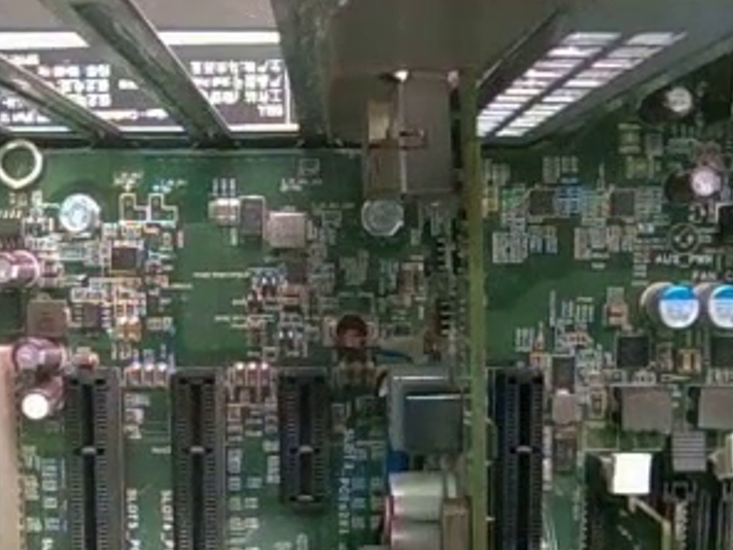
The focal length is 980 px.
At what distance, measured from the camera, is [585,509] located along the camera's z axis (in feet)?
0.628

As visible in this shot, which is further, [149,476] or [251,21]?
[149,476]

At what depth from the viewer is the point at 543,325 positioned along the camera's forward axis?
19.2 centimetres

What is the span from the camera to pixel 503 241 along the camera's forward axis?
7.53 inches

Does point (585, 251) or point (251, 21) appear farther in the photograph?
point (585, 251)

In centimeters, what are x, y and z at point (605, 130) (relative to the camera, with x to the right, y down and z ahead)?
(4.6, -2.8, 19.1)

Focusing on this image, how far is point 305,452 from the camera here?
0.186 m

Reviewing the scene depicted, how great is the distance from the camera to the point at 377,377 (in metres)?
0.190

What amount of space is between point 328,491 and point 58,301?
0.064 m

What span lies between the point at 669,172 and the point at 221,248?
8.8cm

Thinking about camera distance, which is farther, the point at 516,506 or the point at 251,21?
the point at 516,506

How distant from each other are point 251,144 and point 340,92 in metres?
0.062

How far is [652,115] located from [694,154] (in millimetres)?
12

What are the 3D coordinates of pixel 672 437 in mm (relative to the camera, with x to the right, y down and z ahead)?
(55, 30, 176)

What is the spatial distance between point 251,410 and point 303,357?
0.014 meters

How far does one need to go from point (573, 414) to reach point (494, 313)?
25 millimetres

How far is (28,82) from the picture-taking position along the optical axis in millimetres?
135

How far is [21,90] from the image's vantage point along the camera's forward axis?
0.455 ft

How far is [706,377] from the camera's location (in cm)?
19.3

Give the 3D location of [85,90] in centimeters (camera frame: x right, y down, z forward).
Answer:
(-4.0, -2.6, 14.1)

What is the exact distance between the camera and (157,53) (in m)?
0.111
